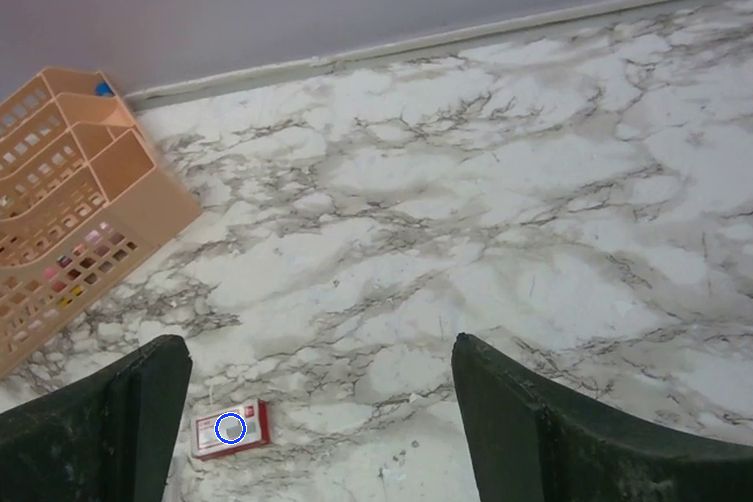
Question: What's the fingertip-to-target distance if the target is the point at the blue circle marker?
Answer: 12.7 inches.

